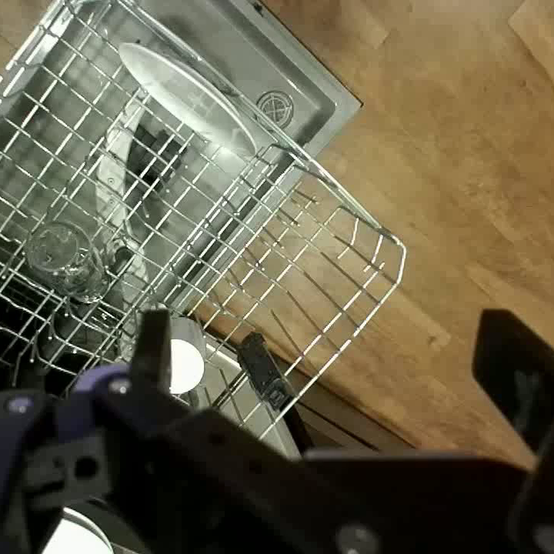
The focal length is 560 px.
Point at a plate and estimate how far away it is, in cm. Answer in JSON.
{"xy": [209, 118], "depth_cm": 67.4}
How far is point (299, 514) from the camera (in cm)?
7.3
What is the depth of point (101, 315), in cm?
84.4
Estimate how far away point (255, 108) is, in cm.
62.7
